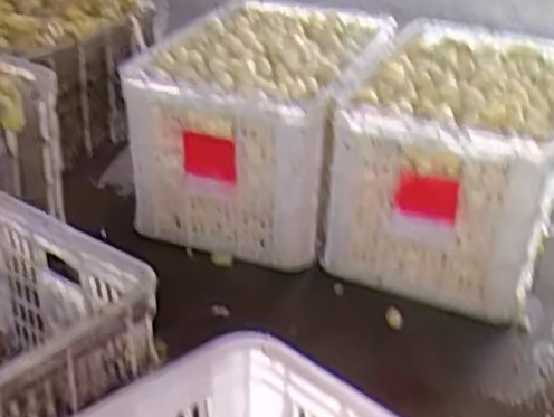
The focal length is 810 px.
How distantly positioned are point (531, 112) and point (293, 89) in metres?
0.381

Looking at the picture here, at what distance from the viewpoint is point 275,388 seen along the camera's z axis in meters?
0.742

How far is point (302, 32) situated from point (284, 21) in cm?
10.9

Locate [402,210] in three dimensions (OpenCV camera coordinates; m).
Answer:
(0.196, 0.003, 1.266)

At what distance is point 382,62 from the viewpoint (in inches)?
56.23

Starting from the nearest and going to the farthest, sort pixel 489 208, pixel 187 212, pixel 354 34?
pixel 489 208
pixel 187 212
pixel 354 34

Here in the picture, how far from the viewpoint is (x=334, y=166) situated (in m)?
1.266

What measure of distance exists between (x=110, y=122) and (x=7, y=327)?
27.31 inches

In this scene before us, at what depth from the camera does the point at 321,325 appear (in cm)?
137.2

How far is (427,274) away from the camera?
4.246ft

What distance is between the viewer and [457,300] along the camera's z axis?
1289 mm

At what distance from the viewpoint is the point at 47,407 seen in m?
0.800

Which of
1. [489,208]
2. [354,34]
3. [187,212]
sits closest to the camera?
[489,208]

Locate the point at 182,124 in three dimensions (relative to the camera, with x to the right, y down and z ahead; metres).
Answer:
(-0.148, -0.131, 1.284)

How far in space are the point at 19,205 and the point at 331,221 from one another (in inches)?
20.16

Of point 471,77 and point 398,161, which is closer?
point 398,161

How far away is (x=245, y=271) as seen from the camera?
137.9 cm

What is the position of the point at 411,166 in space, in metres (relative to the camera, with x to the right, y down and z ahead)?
(0.201, -0.063, 1.216)

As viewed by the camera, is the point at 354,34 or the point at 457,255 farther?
the point at 354,34

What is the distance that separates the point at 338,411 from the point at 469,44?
3.407 feet

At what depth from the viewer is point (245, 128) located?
4.165 feet

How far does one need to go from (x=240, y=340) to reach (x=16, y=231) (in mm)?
410
